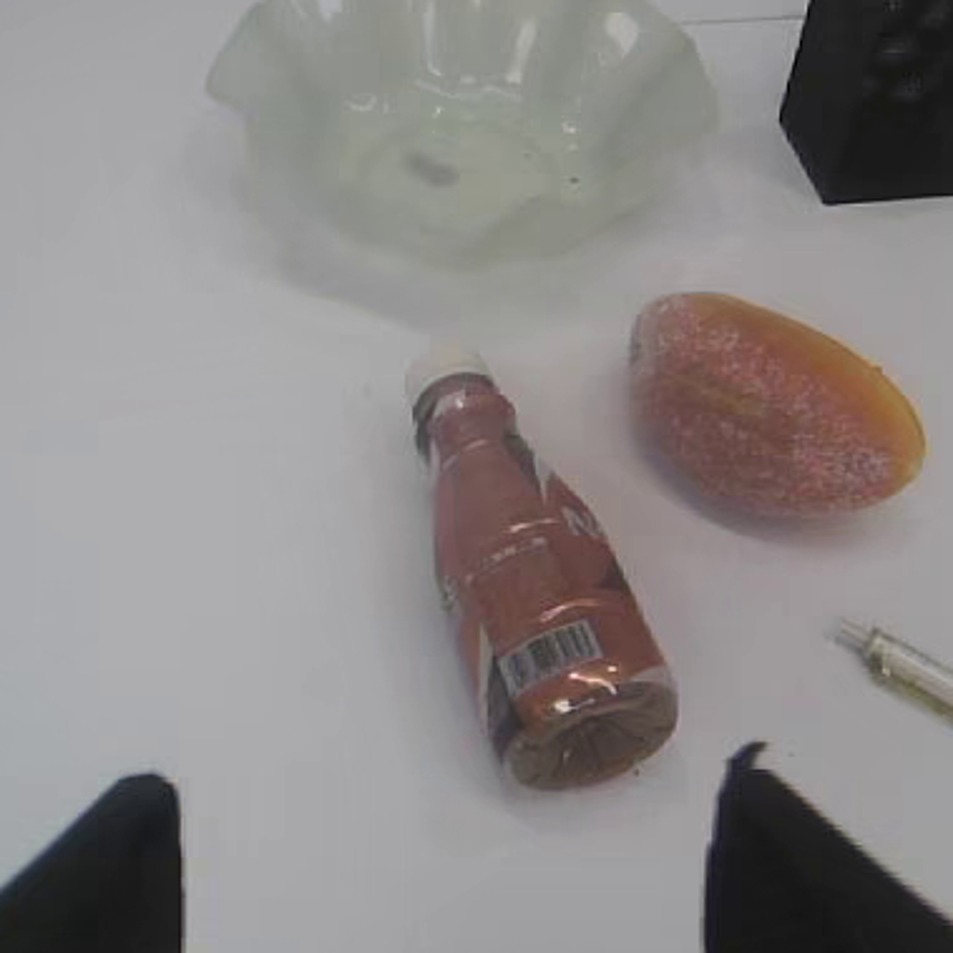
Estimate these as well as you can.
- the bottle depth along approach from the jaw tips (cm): 23.8
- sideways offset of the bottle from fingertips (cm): 3.1 right
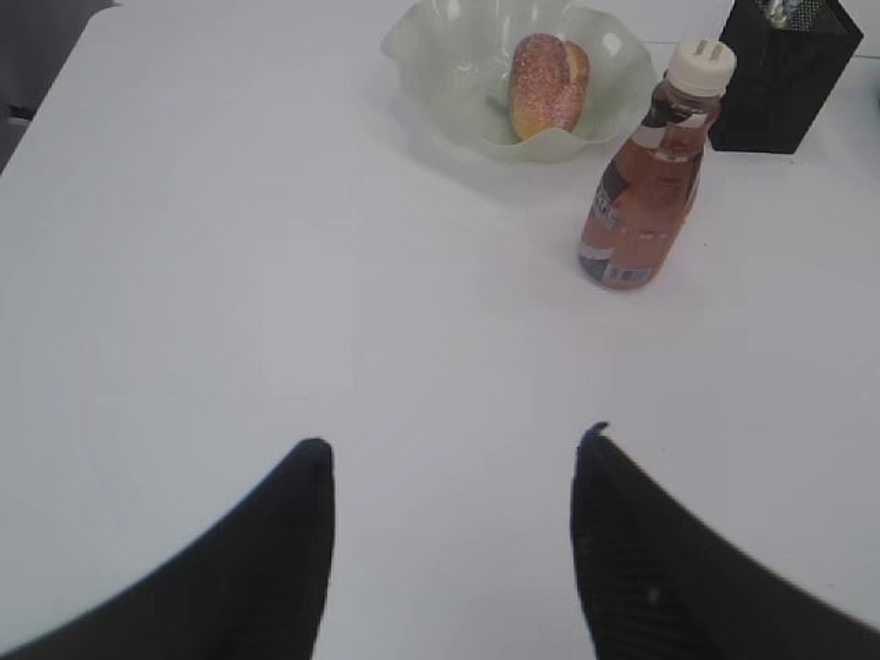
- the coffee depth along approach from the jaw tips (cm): 29.1
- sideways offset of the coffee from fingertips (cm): 11.6 right
